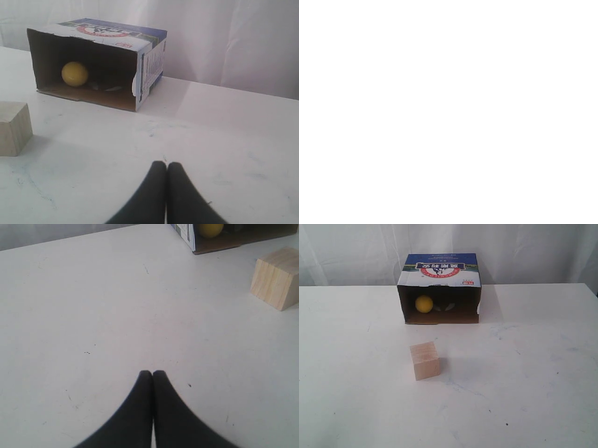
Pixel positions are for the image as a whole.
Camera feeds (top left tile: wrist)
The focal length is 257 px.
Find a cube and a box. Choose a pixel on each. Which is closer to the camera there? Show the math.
Cube: pixel (13, 128), depth ~ 37.8 cm
Box: pixel (149, 64), depth ~ 58.1 cm
Depths: 37.8 < 58.1
Closer: cube
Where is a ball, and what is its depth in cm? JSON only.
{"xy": [75, 74], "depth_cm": 61.9}
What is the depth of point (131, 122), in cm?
51.7
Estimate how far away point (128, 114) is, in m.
0.547
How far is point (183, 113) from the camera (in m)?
0.574
